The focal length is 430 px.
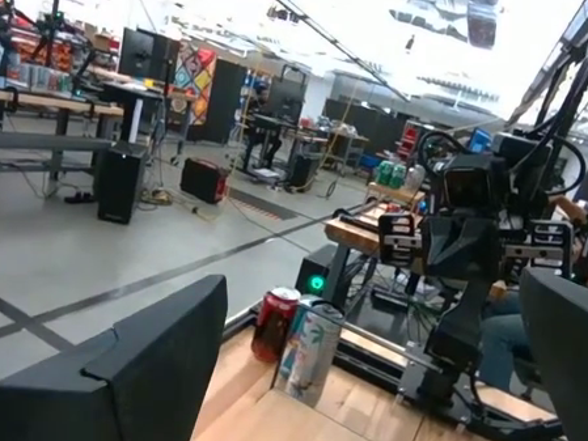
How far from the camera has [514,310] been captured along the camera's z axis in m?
1.72

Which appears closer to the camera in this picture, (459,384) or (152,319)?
(152,319)

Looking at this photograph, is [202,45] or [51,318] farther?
[202,45]

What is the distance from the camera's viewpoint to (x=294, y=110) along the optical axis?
5.59 m

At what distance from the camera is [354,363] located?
77.7cm

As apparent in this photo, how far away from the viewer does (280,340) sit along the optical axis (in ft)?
2.39

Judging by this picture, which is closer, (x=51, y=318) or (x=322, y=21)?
(x=51, y=318)

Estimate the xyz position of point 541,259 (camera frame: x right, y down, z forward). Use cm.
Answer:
(22.0, 3.5, 36.1)

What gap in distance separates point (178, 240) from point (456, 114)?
12.170 ft

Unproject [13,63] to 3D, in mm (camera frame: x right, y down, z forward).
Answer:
(-2054, -1156, 3239)

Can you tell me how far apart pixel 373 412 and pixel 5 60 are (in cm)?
375.0

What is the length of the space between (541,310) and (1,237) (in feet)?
10.83

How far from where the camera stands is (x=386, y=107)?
17.601ft

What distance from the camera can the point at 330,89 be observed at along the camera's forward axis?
5476 mm

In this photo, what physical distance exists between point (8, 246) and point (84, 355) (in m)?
3.14

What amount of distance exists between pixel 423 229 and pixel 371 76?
17.387 feet

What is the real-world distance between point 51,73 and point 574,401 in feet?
12.77

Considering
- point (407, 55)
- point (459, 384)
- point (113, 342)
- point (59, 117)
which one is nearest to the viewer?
point (113, 342)

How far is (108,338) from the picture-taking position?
0.07m

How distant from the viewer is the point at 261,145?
5.83 meters

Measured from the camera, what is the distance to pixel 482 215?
39.8 cm

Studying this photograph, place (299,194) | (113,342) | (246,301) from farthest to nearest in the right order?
(299,194), (246,301), (113,342)

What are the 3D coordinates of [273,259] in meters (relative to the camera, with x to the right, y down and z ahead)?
(-0.170, 0.331, 3.606)
